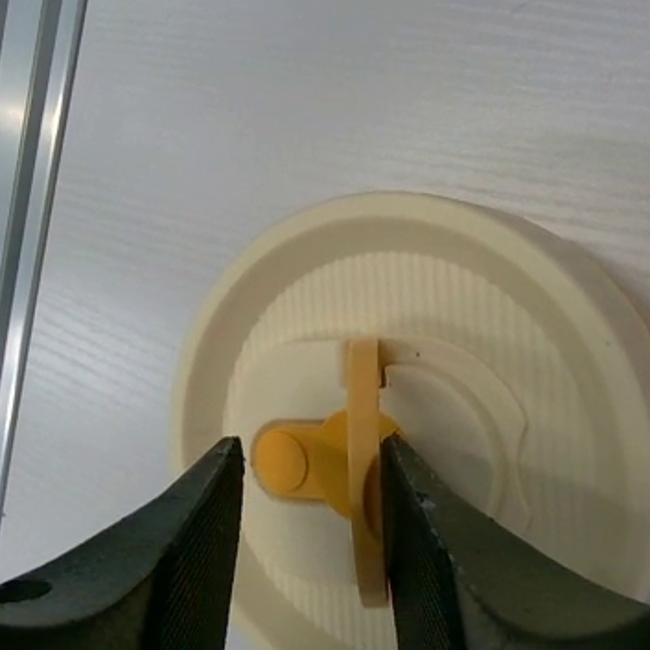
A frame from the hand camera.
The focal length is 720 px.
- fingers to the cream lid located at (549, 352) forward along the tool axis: 0.7 centimeters
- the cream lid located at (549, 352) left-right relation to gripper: Right
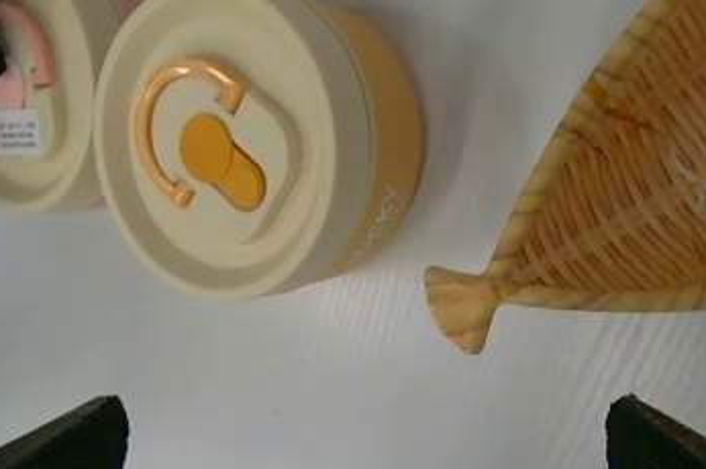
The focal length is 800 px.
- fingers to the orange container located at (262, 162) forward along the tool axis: 13.6 centimeters
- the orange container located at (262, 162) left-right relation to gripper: Left
